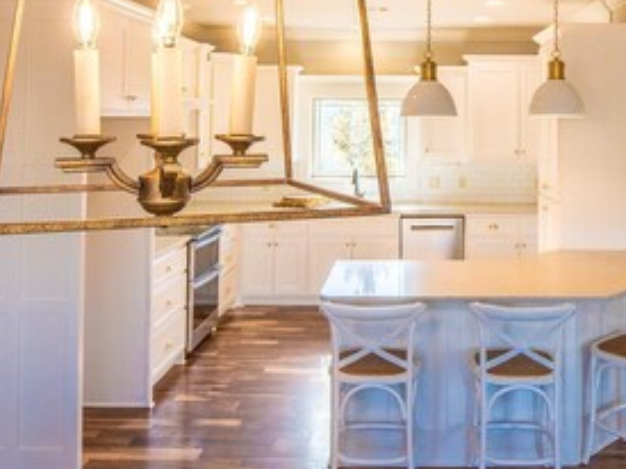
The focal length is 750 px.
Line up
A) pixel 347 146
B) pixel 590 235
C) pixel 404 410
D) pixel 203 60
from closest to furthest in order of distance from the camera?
pixel 404 410, pixel 590 235, pixel 203 60, pixel 347 146

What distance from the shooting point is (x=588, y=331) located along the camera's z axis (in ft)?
11.8

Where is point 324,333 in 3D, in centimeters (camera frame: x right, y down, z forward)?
(11, 78, 615)

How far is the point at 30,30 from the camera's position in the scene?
378 centimetres

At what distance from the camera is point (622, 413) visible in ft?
12.4

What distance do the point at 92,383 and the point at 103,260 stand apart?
2.38 ft

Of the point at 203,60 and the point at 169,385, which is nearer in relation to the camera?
the point at 169,385

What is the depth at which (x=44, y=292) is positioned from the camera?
3.68 m

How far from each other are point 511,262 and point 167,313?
229 cm

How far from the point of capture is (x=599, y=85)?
4.37m

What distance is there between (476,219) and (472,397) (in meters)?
3.21

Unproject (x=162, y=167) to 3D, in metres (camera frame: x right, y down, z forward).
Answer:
(-0.20, -0.09, 1.09)

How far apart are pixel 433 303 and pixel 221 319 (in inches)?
134

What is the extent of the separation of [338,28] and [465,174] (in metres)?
1.82

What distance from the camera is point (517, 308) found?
3083 mm

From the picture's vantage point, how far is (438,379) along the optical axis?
3.64 m

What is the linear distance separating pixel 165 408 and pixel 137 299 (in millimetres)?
649

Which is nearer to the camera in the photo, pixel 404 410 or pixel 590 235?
pixel 404 410

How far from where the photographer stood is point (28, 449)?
147 inches

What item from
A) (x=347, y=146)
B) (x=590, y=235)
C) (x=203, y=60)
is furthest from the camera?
(x=347, y=146)

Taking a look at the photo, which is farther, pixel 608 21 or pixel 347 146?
pixel 347 146

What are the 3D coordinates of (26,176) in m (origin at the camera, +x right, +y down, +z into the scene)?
(-1.27, -0.27, 3.74)

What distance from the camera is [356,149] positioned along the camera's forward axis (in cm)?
747
